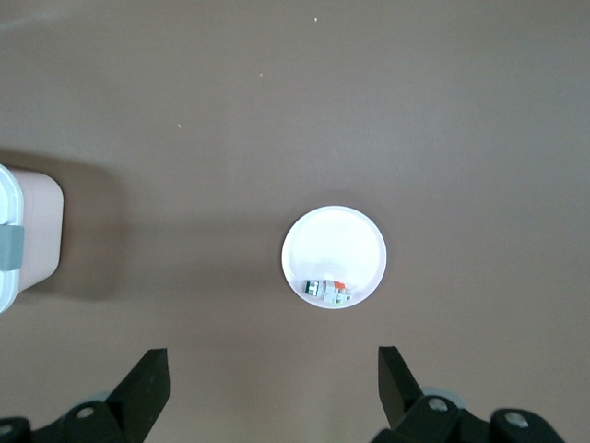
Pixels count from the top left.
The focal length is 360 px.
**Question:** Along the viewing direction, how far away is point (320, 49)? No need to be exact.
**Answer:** 60 cm

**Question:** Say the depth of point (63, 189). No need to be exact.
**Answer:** 64 cm

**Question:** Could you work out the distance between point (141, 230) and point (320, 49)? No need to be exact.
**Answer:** 45 cm

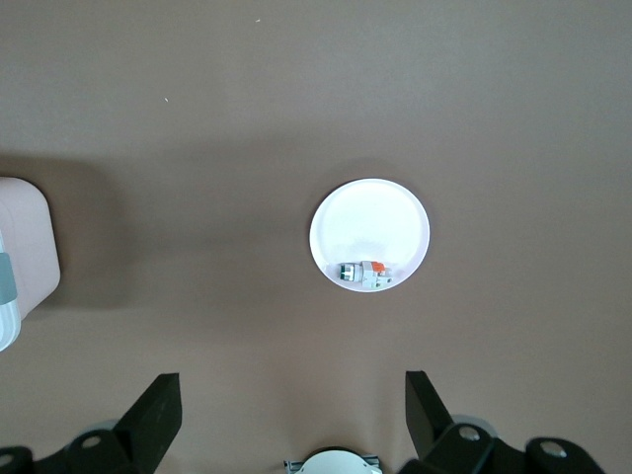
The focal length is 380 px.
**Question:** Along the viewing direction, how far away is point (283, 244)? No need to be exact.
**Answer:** 61 cm

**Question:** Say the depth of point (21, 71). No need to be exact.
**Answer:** 53 cm

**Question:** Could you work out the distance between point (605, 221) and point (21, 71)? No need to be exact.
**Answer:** 89 cm

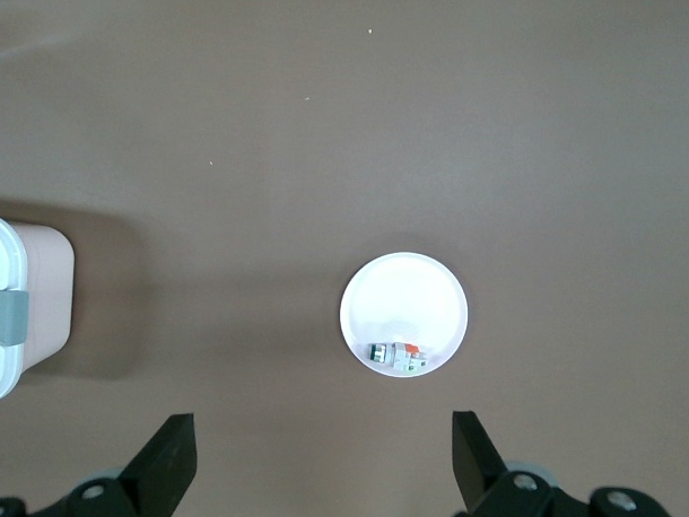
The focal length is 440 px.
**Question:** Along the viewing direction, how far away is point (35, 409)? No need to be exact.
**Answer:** 69 cm

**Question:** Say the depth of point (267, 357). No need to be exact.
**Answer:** 66 cm

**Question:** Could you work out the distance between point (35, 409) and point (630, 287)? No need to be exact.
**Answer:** 93 cm

